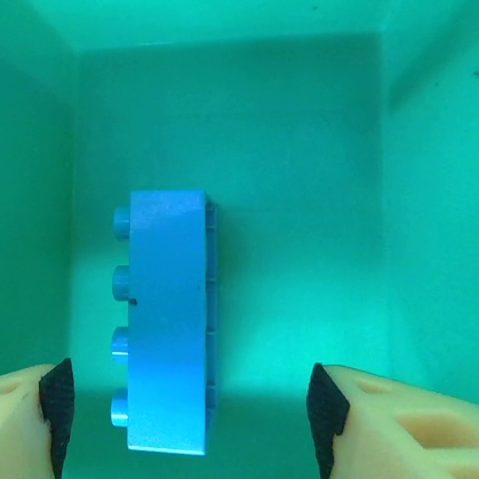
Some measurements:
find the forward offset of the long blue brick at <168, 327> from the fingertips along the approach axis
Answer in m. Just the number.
0.017
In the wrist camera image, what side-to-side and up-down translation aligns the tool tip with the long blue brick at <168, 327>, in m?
left 0.005; up 0.002
